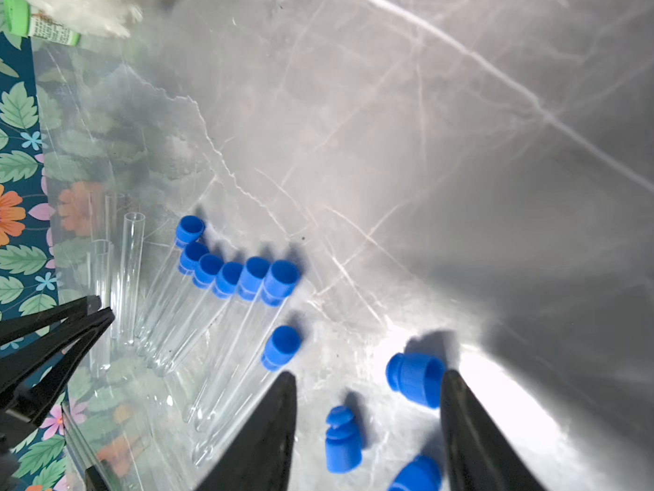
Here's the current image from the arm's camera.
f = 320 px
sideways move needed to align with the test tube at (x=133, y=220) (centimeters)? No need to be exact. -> The TCP must translate sideways to align with the test tube at (x=133, y=220), by 22 cm left.
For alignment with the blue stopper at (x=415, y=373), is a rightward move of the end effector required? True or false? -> True.
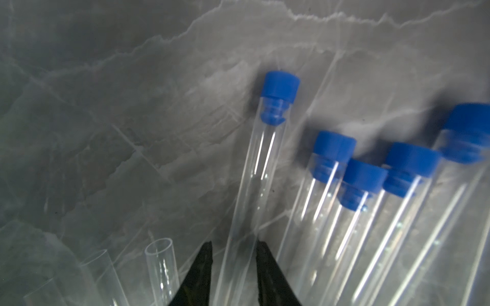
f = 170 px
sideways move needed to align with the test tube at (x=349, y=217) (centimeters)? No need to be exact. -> The TCP must translate sideways to align with the test tube at (x=349, y=217), by 5 cm right.
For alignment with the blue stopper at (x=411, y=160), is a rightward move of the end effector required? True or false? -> True.
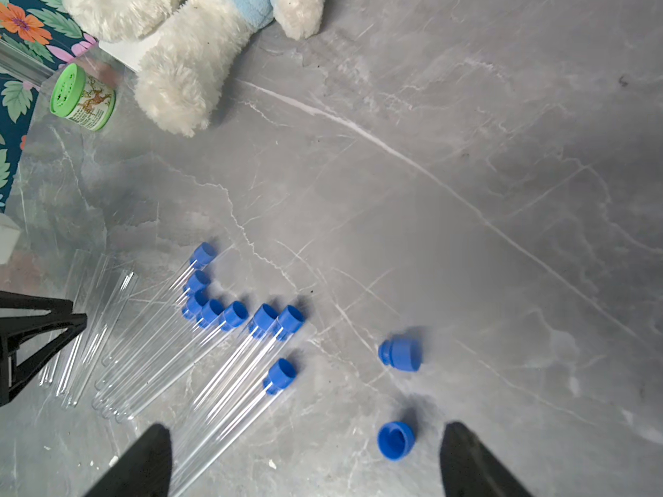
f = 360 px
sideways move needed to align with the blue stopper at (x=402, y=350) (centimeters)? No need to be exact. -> The TCP must translate sideways to align with the blue stopper at (x=402, y=350), by 6 cm right.
